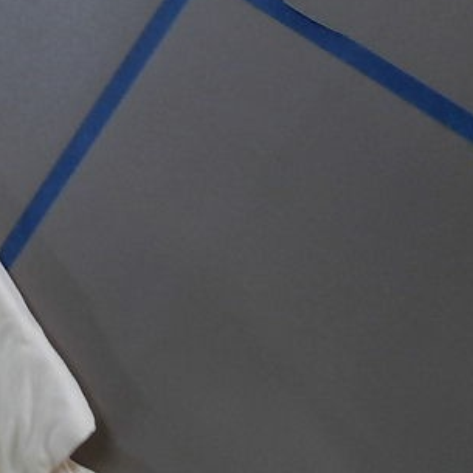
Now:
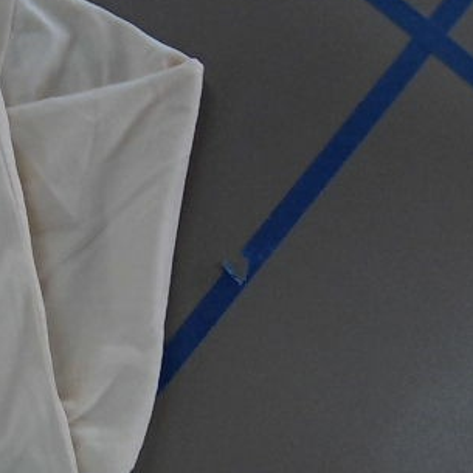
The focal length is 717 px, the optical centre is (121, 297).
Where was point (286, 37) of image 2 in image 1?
out of view
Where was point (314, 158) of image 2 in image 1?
out of view
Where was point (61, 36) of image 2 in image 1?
out of view
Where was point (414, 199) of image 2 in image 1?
out of view
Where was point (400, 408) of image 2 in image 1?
out of view
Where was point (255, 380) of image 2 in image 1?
out of view
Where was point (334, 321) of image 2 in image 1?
out of view
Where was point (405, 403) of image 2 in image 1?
out of view
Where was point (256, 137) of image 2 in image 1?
out of view
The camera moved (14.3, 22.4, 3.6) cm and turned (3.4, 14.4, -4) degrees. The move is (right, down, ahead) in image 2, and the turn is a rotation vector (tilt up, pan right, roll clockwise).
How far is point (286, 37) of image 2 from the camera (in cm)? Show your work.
In image 1: out of view, so can't triangulate
Depth by eye ≈ 28.8 cm
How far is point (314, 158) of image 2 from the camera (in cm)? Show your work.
In image 1: out of view, so can't triangulate
Depth by eye ≈ 28.4 cm
